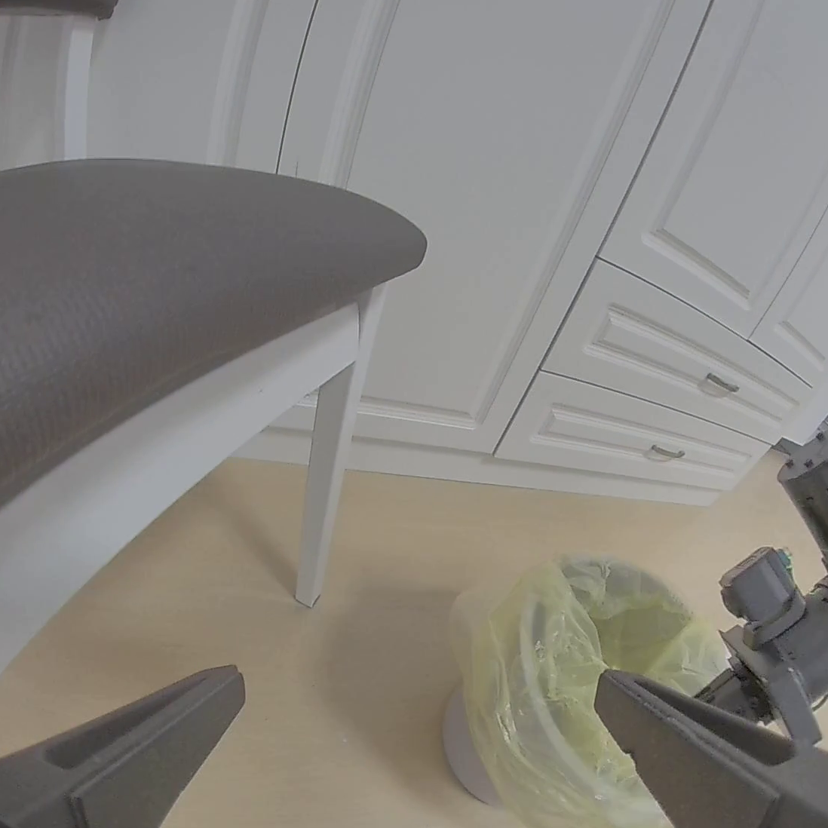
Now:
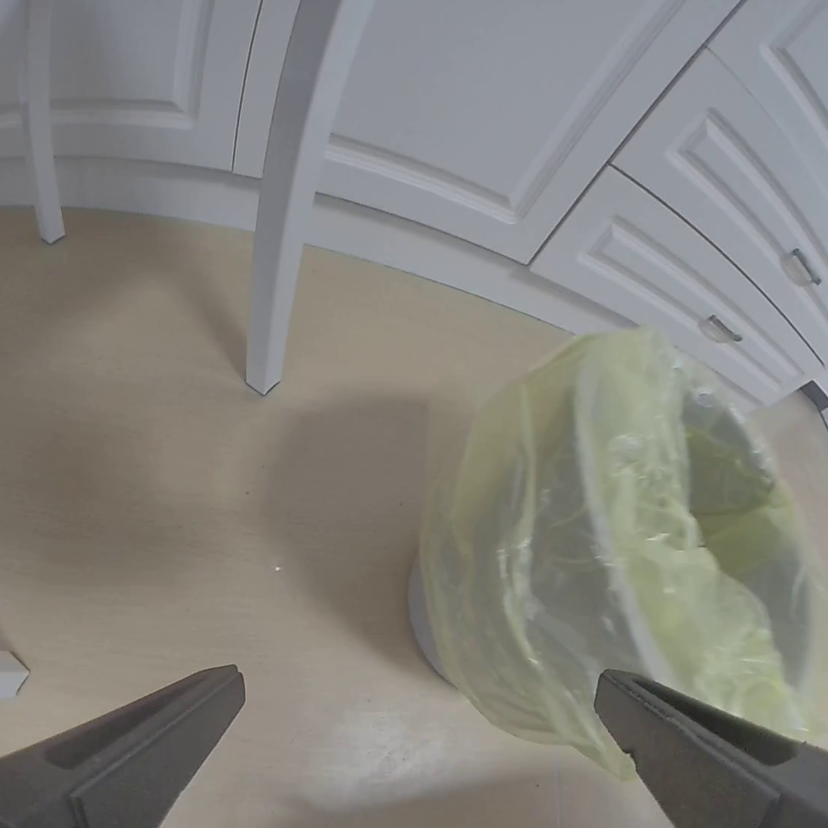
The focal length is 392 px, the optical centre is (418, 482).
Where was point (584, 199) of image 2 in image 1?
[525, 398]
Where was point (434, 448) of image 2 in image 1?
[444, 624]
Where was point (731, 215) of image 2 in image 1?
[646, 372]
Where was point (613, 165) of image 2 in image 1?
[543, 369]
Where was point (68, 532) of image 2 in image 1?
hidden
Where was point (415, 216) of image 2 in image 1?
[399, 437]
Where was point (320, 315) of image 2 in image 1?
[339, 531]
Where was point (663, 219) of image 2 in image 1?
[591, 394]
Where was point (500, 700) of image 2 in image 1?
[511, 802]
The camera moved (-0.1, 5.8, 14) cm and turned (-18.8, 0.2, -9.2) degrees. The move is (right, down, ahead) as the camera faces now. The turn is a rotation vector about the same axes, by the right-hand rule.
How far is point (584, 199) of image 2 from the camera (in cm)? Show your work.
Match in image 1: (525, 398)
Lens distortion: too large to triangulate
Estimated depth ≈ 39.8 cm
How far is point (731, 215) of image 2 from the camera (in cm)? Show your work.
Match in image 1: (646, 372)
Lens distortion: too large to triangulate
Estimated depth ≈ 37.3 cm
